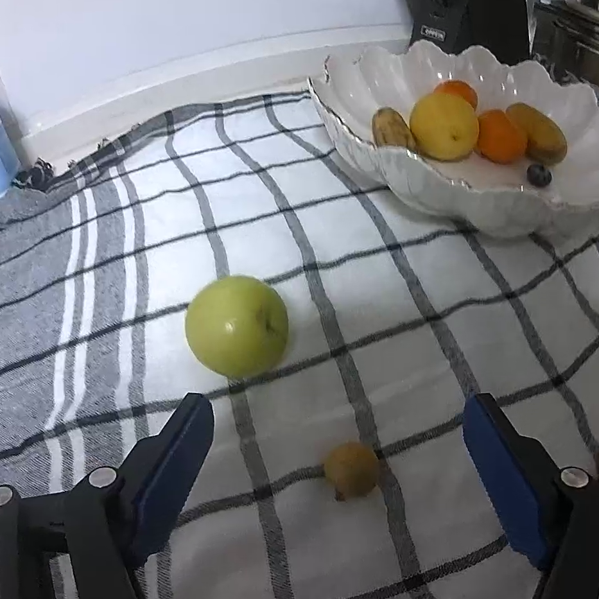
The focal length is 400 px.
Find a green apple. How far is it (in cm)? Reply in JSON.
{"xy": [237, 325], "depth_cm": 16.4}
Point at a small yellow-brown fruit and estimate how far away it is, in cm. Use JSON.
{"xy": [352, 470], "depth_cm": 14.7}
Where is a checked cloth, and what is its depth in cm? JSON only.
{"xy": [407, 308], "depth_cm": 21.6}
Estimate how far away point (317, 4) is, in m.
0.389
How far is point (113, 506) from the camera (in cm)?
6.1
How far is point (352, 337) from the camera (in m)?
0.205
